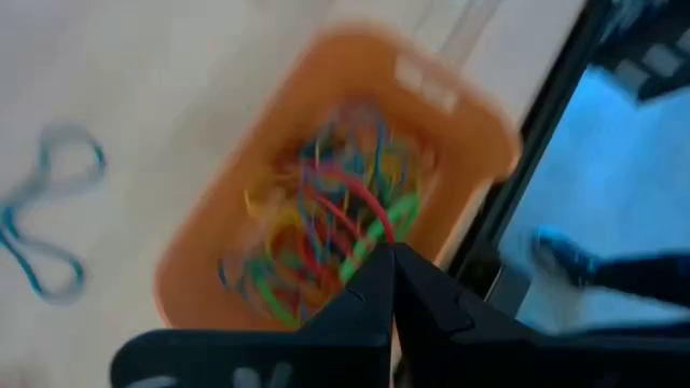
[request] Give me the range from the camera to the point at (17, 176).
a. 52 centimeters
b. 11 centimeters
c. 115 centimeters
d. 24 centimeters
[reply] d
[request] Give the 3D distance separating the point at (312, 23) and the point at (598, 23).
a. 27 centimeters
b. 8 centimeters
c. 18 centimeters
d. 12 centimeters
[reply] a
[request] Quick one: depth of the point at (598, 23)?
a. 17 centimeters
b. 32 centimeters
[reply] b
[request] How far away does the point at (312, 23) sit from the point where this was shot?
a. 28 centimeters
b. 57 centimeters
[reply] a
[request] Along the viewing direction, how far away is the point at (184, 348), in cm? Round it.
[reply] 4 centimeters
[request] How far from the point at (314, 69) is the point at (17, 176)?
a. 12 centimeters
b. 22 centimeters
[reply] b
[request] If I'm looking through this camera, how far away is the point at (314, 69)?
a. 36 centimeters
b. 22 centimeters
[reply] b
